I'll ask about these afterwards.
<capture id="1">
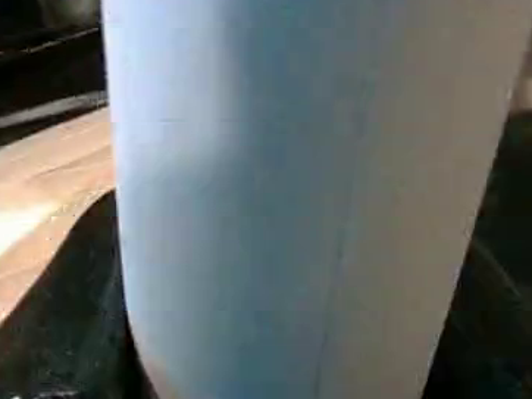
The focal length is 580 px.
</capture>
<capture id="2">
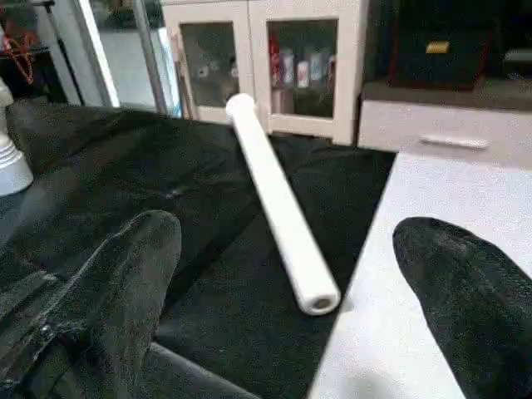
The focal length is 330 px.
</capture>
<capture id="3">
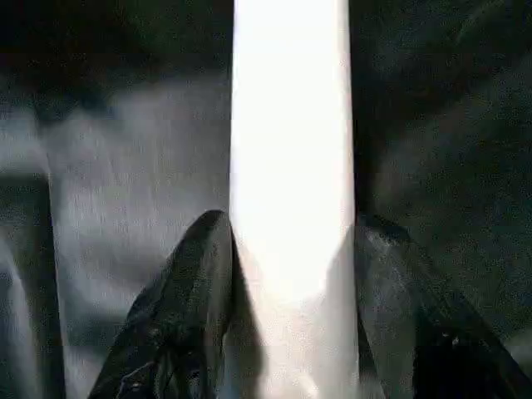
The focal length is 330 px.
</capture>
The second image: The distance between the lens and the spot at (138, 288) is 2.9 inches.
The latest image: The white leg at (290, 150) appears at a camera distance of 3.8 inches.
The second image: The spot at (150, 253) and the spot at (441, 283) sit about 2.8 inches from each other.
